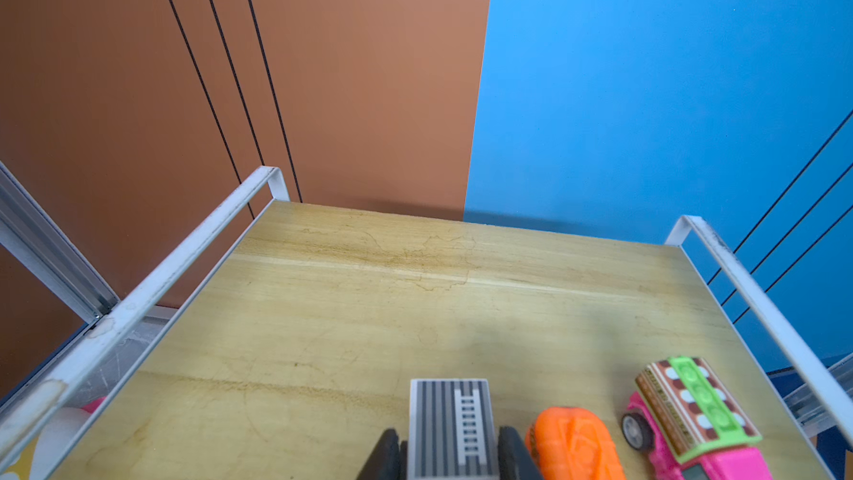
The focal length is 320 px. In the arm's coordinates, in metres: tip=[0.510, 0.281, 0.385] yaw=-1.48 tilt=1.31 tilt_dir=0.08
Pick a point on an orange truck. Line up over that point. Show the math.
Orange truck: at (579, 469)
Where the gripper would land: (451, 445)
Gap right in the picture: about 0.037 m
Gap up in the picture: about -0.005 m
Picture right, in the arm's axes = (cos(yaw), sin(yaw)) = (cos(-1.48), sin(-1.48)) = (0.091, -0.996)
Picture up, in the arm's axes = (-sin(yaw), cos(yaw)) = (0.996, 0.091)
Move = gap right * picture right + gap up * picture up = 0.037 * (0.091, -0.996) + (-0.005) * (0.996, 0.091) = (-0.002, -0.037) m
Goal = tip + move = (0.510, 0.281) + (-0.002, -0.037) = (0.508, 0.244) m
Length of the move = sqrt((-0.002)^2 + (-0.037)^2) = 0.037 m
Lined up to begin with (within 0.02 m)? 0.037 >= 0.02, so no
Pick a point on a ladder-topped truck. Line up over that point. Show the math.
Ladder-topped truck: at (451, 408)
Where the gripper would land: (451, 445)
Gap right in the picture: about 0.000 m
Gap up in the picture: about 0.009 m
Picture right, in the arm's axes = (cos(yaw), sin(yaw)) = (cos(-1.48), sin(-1.48)) = (0.091, -0.996)
Picture up, in the arm's axes = (-sin(yaw), cos(yaw)) = (0.996, 0.091)
Move = gap right * picture right + gap up * picture up = 0.000 * (0.091, -0.996) + 0.009 * (0.996, 0.091) = (0.009, 0.001) m
Goal = tip + move = (0.510, 0.281) + (0.009, 0.001) = (0.519, 0.282) m
Length of the move = sqrt(0.009^2 + 0.001^2) = 0.009 m
Lined up to begin with (within 0.02 m)? 0.009 < 0.02, so yes
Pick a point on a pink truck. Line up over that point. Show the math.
Pink truck: at (701, 449)
Where the gripper would land: (451, 445)
Gap right in the picture: about 0.082 m
Gap up in the picture: about 0.004 m
Picture right, in the arm's axes = (cos(yaw), sin(yaw)) = (cos(-1.48), sin(-1.48)) = (0.091, -0.996)
Picture up, in the arm's axes = (-sin(yaw), cos(yaw)) = (0.996, 0.091)
Move = gap right * picture right + gap up * picture up = 0.082 * (0.091, -0.996) + 0.004 * (0.996, 0.091) = (0.011, -0.081) m
Goal = tip + move = (0.510, 0.281) + (0.011, -0.081) = (0.521, 0.200) m
Length of the move = sqrt(0.011^2 + (-0.081)^2) = 0.082 m
Lined up to begin with (within 0.02 m)? 0.082 >= 0.02, so no
